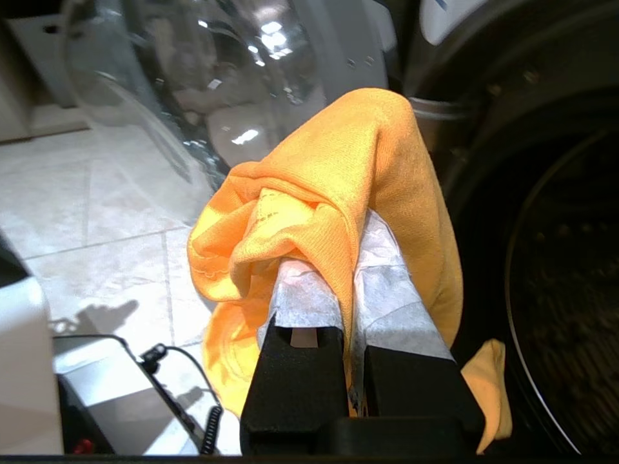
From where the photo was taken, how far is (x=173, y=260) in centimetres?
112.6

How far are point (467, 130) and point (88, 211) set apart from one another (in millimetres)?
1173

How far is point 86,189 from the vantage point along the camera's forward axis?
1.295 m

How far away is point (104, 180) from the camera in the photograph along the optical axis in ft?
4.343

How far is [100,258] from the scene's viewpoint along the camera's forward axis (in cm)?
112.8

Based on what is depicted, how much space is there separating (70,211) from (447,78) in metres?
1.217

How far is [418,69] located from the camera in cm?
37.8

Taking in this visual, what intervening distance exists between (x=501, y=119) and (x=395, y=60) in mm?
108

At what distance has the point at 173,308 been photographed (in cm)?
103.4

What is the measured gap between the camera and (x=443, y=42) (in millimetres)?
336

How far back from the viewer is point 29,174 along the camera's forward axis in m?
1.342

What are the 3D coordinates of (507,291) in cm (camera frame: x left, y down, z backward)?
(-25.9, 7.8, -54.8)

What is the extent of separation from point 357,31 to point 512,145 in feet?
0.545

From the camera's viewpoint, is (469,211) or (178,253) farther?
(178,253)

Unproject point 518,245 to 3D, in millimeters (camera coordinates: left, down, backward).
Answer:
(-265, 18, -531)

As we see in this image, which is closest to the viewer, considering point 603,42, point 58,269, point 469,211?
point 603,42

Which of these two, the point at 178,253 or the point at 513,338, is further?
the point at 178,253

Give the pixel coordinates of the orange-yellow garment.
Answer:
(333, 193)
